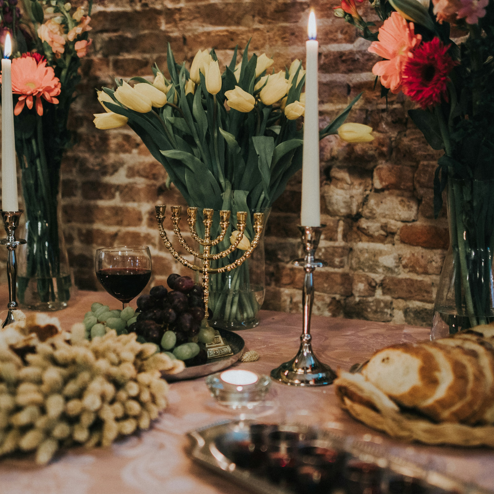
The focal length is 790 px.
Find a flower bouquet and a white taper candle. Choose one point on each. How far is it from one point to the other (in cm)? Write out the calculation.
Flower bouquet: pixel (34, 105), depth ≈ 149.3 cm
White taper candle: pixel (312, 132), depth ≈ 103.2 cm
Gap across the image ≈ 43.8 cm
Depth gap = 149.3 − 103.2 = 46.1 cm
Total distance = √(gap across the image² + depth gap²) = √(43.8² + 46.1²) = 63.6 cm
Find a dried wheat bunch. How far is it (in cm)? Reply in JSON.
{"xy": [15, 388], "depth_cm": 87.7}
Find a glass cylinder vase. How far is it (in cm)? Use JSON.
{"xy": [42, 216], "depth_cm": 154.1}
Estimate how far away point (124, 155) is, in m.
1.804
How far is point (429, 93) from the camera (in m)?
1.143
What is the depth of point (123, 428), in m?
0.884
